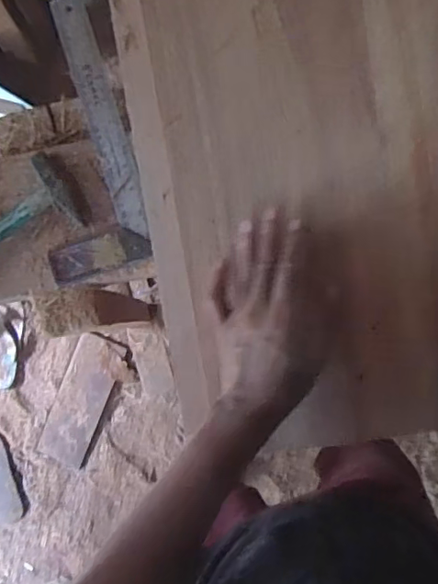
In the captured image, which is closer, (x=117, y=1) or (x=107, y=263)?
(x=117, y=1)

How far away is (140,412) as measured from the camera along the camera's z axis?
1.33 metres

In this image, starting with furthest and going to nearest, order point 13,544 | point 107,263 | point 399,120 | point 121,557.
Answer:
point 13,544
point 107,263
point 399,120
point 121,557

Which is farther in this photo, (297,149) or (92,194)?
(92,194)

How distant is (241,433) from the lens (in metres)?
0.44

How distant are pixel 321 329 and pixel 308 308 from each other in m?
0.02

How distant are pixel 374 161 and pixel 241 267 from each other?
0.526ft

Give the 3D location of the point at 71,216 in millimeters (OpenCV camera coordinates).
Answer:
(-165, -84, 606)

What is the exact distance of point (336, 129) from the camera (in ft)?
1.64

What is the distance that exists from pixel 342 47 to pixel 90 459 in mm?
1139

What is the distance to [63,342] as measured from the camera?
1.34 m

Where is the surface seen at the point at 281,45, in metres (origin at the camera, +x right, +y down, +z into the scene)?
(0.058, -0.226, 0.500)

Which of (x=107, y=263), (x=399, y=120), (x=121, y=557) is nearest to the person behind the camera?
(x=121, y=557)

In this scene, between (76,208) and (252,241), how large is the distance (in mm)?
231

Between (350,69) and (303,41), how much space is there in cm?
5.0

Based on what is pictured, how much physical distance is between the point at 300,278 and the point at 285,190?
99 mm

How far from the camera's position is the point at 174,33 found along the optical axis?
1.672ft

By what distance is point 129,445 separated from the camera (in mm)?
1331

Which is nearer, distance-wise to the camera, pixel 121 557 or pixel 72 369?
pixel 121 557

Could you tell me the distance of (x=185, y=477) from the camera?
42.4 cm

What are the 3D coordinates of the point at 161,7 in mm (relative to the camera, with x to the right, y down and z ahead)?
(-53, -262, 510)

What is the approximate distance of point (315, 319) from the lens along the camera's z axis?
18.12 inches

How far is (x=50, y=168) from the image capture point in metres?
0.59
